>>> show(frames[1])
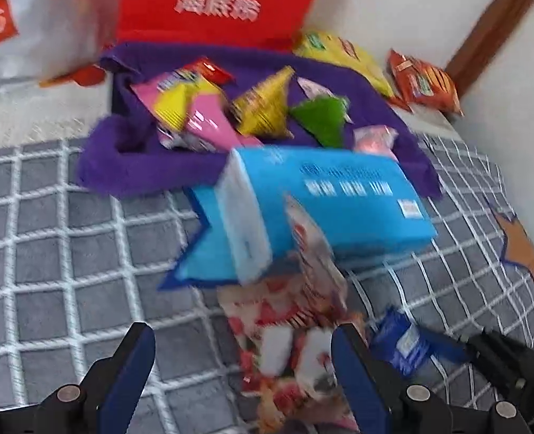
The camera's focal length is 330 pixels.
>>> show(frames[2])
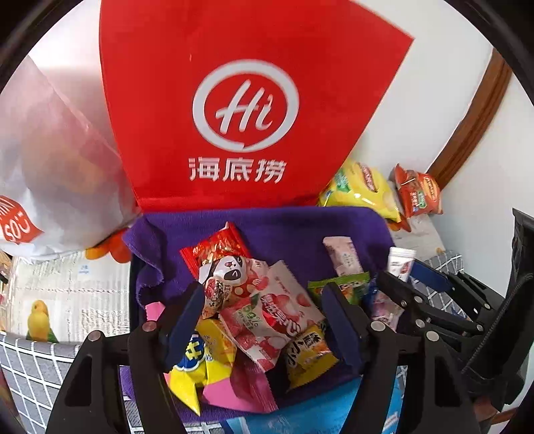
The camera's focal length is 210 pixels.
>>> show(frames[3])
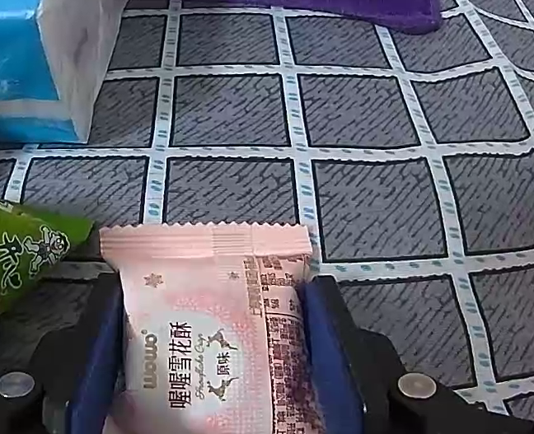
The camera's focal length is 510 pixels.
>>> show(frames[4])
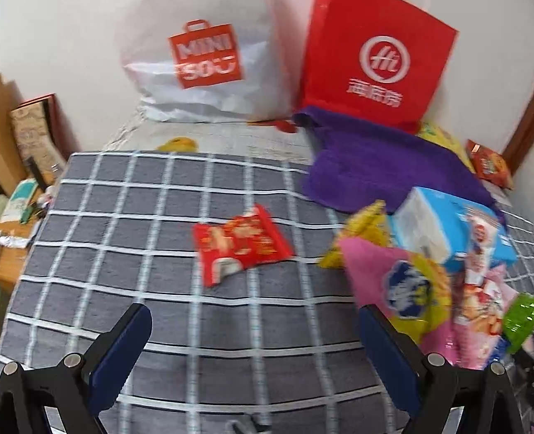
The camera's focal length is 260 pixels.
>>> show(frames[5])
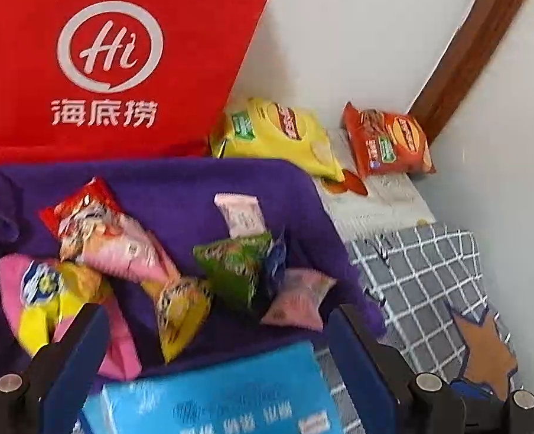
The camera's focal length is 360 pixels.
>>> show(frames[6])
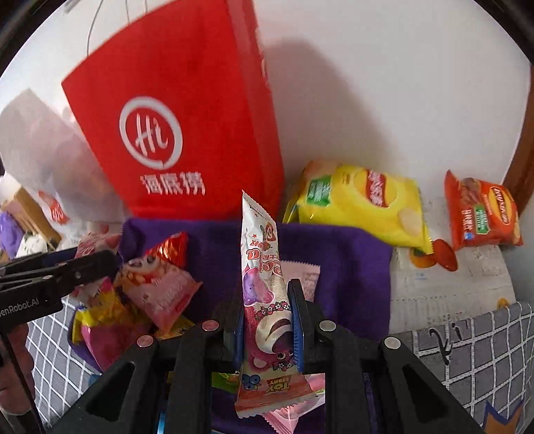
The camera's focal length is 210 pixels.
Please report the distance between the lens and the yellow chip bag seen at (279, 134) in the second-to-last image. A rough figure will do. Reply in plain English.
44 cm, roughly.
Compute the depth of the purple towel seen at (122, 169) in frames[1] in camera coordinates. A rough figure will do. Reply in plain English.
It's 21 cm away.
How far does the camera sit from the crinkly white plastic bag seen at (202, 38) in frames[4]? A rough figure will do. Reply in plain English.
The depth is 27 cm.
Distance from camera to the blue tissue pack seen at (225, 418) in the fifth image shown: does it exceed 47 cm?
No.
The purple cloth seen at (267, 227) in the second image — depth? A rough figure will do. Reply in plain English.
It's about 26 cm away.
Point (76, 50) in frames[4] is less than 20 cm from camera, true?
No.
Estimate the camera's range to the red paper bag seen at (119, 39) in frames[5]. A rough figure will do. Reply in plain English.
24 cm from the camera.
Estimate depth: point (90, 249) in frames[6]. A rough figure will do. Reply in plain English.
It's roughly 12 cm from the lens.
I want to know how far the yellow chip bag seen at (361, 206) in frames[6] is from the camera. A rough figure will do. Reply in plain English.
Approximately 23 cm.
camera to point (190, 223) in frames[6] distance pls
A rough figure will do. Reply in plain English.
Point (190, 223) in frames[6] sits about 26 cm away.
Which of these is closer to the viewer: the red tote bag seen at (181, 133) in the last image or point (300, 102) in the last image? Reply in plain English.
The red tote bag seen at (181, 133) in the last image, by the look of it.
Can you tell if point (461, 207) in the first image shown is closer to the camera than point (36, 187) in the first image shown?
No.
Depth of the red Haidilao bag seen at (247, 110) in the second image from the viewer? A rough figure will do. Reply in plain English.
I'd estimate 14 cm.
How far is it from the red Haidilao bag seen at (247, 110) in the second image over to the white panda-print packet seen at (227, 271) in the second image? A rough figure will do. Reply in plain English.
Just about 13 cm.
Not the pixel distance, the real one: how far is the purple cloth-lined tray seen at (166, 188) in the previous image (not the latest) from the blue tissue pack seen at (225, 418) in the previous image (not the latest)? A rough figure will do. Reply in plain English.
Straight line: 24 cm.
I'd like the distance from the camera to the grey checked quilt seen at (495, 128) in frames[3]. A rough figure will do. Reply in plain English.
It's 16 cm away.
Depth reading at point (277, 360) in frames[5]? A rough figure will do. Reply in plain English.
Point (277, 360) in frames[5] sits about 25 cm away.
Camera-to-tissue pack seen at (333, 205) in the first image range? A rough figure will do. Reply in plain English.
The tissue pack seen at (333, 205) in the first image sits about 21 cm away.
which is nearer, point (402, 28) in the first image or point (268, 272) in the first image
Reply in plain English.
The closer one is point (268, 272) in the first image.
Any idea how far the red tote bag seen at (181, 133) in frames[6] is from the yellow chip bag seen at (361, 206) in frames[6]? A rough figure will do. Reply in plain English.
Looks like 20 cm.
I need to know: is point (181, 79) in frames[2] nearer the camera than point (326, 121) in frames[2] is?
Yes.
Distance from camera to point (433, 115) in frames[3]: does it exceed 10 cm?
Yes.
